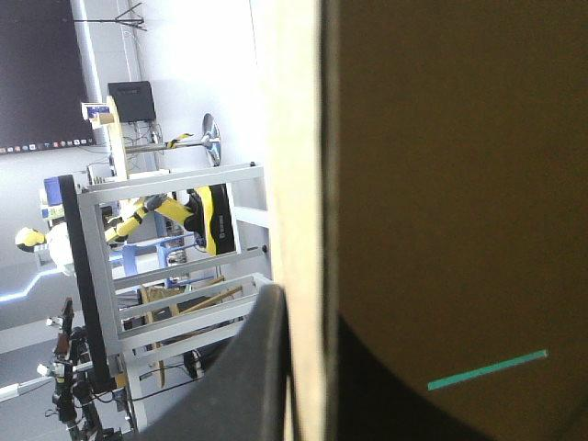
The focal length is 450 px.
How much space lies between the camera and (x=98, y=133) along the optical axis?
3.90 m

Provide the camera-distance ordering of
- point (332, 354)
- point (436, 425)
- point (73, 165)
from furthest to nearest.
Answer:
1. point (73, 165)
2. point (332, 354)
3. point (436, 425)

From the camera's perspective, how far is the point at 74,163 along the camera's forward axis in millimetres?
3829

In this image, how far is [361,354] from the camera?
8.2cm

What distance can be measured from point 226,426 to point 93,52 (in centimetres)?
427.2

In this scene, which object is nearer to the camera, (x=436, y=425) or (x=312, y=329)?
(x=436, y=425)

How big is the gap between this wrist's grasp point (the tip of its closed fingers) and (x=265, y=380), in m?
0.05

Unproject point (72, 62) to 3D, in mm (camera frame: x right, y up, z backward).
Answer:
(-1789, 1109, -3764)

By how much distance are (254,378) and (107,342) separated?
1282 millimetres

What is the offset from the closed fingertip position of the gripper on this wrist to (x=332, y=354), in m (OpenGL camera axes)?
(0.006, 0.003, 0.038)

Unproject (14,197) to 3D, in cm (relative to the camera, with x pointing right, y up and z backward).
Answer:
(-219.3, -0.1, -364.9)

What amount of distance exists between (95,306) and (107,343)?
0.369ft

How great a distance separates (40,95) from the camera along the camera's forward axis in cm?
367.3

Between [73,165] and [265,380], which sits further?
[73,165]

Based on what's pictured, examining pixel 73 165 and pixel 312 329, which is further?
pixel 73 165

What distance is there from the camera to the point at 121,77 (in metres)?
3.93

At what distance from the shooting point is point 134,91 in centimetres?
374.1

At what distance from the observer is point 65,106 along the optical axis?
3.76m

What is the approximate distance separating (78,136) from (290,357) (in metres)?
4.16

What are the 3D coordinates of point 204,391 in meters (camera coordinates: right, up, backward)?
(-0.013, -0.030, -0.071)

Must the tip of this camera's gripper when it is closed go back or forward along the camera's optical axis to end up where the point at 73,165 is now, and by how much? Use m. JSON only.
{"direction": "forward", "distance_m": 3.707}

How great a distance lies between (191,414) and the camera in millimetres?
65

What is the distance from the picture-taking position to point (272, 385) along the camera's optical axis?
0.07m

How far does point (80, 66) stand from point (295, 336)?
422.7cm

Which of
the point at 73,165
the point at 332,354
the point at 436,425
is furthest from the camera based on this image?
the point at 73,165
